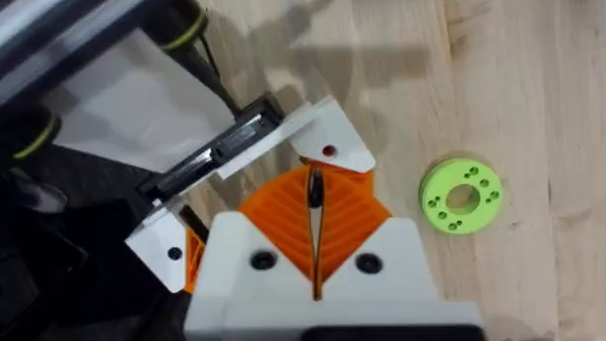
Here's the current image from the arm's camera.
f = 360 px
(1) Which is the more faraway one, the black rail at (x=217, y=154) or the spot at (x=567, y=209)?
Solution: The spot at (x=567, y=209).
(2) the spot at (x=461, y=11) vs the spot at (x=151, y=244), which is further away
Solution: The spot at (x=461, y=11).
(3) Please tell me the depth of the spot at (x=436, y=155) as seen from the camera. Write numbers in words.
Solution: Sixteen inches.
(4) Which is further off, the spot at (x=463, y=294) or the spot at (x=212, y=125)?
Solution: The spot at (x=463, y=294).
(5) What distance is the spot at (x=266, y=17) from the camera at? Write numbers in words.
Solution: Fifteen inches.
